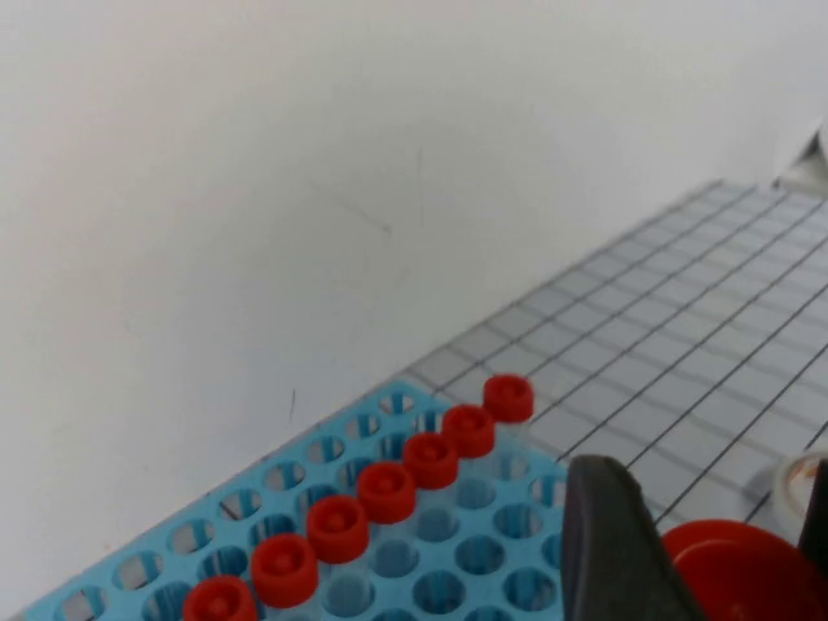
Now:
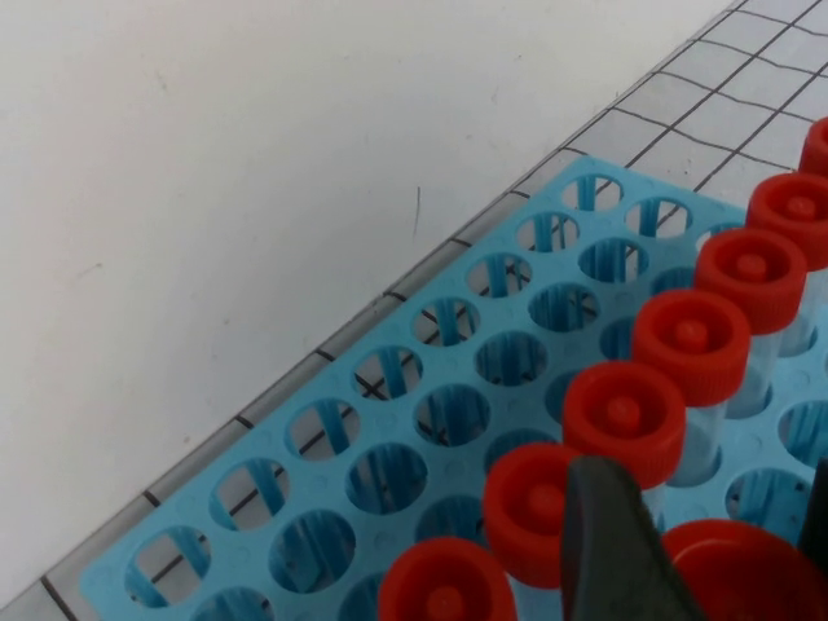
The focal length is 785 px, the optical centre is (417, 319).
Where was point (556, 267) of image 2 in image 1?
[359, 447]
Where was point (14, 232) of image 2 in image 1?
[26, 398]
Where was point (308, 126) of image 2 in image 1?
[217, 347]
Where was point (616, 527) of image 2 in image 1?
on the gripper
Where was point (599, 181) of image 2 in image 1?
[404, 396]
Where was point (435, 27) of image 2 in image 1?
[308, 293]
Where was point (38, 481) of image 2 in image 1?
[1, 561]
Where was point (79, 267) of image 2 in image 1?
[58, 422]
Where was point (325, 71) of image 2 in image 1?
[231, 316]
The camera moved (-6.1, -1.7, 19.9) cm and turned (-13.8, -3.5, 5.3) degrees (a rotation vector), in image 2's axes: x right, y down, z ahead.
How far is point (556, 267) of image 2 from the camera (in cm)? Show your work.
Match in image 1: (359, 447)
Lens distortion: small
Corrected for the turn = (359, 447) rotated by (13.8, 3.5, -5.3) degrees = (411, 259)
Disparity in x = 411 - 556 = -145 px
Pixels from centre = 411 - 417 = -6 px
Depth = (focal length * move right - pixels from centre * move ahead) / disparity = (785 * (-6.1) - (-6) * 19.9) / (-145) = (-4788.5 - (-119.4)) / (-145) = -4669.1 / (-145) = 32.2 cm
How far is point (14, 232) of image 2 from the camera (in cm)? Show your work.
Match in image 1: (26, 398)
Lens distortion: small
Corrected for the turn = (26, 398) rotated by (13.8, 3.5, -5.3) degrees = (84, 241)
Disparity in x = 84 - 14 = 70 px
Pixels from centre = 84 - 417 = -333 px
Depth = (focal length * move right - pixels from centre * move ahead) / disparity = (785 * (-6.1) - (-333) * 19.9) / 70 = (-4788.5 - (-6626.7)) / 70 = 1838.2 / 70 = 26.3 cm
